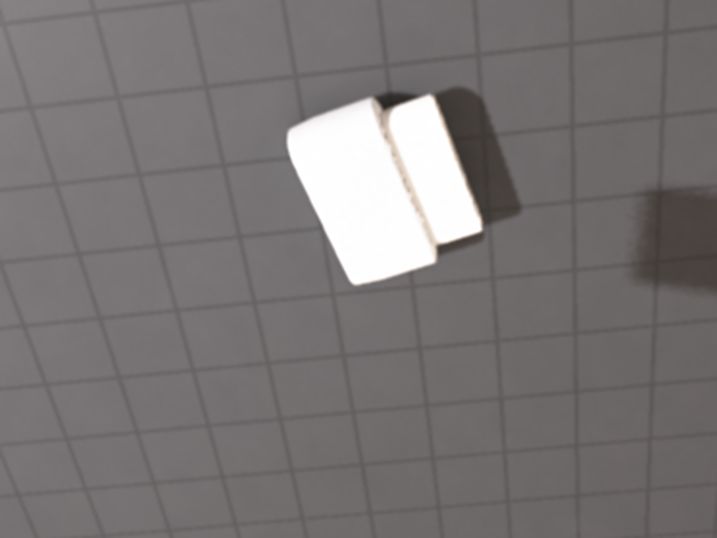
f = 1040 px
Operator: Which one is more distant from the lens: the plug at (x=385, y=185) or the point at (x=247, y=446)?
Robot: point at (x=247, y=446)
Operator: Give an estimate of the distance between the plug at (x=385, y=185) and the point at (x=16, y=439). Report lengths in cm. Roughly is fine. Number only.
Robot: 13
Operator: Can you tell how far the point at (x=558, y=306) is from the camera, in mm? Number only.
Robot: 253
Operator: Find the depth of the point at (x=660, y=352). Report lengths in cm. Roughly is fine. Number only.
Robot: 26
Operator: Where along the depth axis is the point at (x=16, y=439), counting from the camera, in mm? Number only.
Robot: 278
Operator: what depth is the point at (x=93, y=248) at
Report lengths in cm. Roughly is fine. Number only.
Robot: 24
